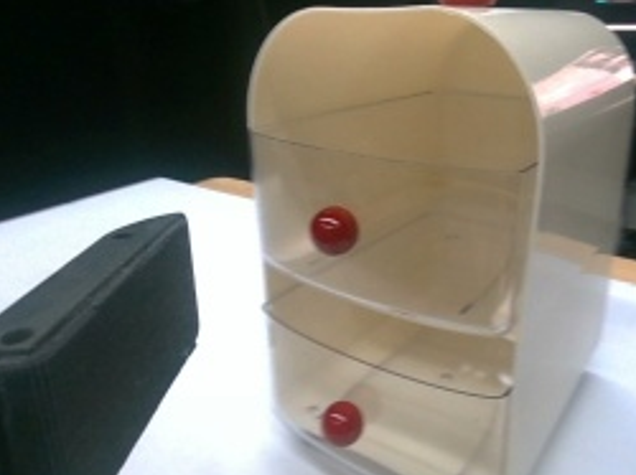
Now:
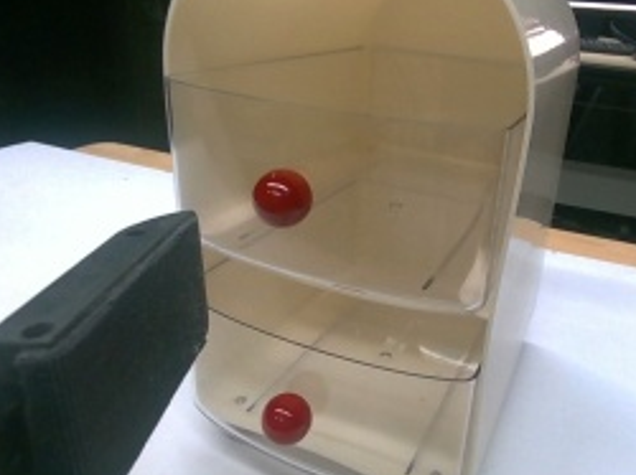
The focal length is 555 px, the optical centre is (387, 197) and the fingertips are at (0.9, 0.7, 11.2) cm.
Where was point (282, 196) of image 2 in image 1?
[333, 229]
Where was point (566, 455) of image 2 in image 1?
out of view
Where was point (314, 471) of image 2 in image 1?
out of view
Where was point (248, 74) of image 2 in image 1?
[320, 124]
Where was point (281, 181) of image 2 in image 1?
[332, 216]
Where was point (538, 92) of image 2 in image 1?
[556, 139]
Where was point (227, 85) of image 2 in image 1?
[299, 134]
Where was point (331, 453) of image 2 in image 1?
[386, 461]
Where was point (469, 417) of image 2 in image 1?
[502, 433]
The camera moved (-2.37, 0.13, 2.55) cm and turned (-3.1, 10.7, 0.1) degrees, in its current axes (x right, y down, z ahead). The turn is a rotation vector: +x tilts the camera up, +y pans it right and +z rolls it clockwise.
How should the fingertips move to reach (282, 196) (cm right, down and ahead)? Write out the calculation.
Match in image 1: (333, 229)
Lens distortion: small
Corrected for the turn = (333, 229) rotated by (3.1, -10.7, -0.1) degrees = (225, 200)
Disparity in x = 225 − 282 = -57 px
Pixels from centre = 225 − 387 = -162 px
Depth = (focal length × move right − pixels from centre × move ahead) ÷ disparity = (555 × (-2.37) − (-162) × 2.55) ÷ (-57) = (-1315.35 − (-413.1)) ÷ (-57) = -902.25 ÷ (-57) = 15.8 cm
Right of the camera = (x − centre x) × depth ÷ focal length = (282 − 387) × 15.8 ÷ 555 = -3.0 cm
Down from the camera = (y − centre y) × depth ÷ focal length = (196 − 197) × 15.8 ÷ 555 = 0.0 cm
From the fingertips = (right, down, depth) − fingertips = (-3.0, 0.0, 15.8) − (0.9, 0.7, 11.2) = (-3.9, -0.7, 4.6) cm
Between the fingers? no
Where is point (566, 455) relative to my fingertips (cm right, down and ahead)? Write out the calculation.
Match in image 1: out of view, so can't triangulate
Depth by eye ≈ 26.1 cm
Right of the camera ≈ 8.5 cm
Down from the camera ≈ 12.3 cm
From the fingertips = (right, down, depth) − fingertips = (8.5, 12.3, 26.1) − (0.9, 0.7, 11.2) = (7.6, 11.6, 14.9) cm
Between the fingers? no
